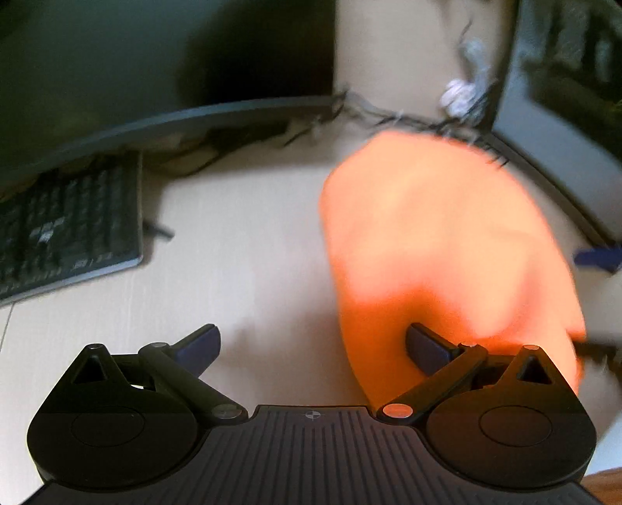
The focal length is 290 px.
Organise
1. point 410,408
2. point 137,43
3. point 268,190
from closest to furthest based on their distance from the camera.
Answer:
point 410,408, point 137,43, point 268,190

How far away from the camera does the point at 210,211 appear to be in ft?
0.948

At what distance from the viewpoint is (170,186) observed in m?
0.318

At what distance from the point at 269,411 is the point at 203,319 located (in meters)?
0.162

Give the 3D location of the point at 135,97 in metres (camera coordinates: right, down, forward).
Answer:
(-0.157, -0.143, 0.189)

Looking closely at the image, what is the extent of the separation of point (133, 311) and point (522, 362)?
0.253m

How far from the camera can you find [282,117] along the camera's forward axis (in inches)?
9.42

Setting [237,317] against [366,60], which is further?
[366,60]

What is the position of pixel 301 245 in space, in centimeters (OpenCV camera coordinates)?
(-1.1, -1.3, 26.1)

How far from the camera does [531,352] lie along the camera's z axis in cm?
7.5

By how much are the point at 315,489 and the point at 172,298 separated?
21.2cm

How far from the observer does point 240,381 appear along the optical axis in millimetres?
177

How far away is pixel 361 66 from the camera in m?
0.400

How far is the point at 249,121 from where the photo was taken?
23.5 centimetres

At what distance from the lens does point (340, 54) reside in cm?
37.9

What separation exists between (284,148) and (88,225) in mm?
273

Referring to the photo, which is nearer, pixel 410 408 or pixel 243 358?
pixel 410 408

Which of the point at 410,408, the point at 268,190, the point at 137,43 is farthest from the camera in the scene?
the point at 268,190

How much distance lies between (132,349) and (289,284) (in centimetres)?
13.7

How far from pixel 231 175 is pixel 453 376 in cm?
32.8

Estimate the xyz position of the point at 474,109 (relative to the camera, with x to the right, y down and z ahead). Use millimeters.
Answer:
(316, -298, 453)

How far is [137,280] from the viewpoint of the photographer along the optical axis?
22.4cm

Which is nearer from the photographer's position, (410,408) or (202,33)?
(410,408)
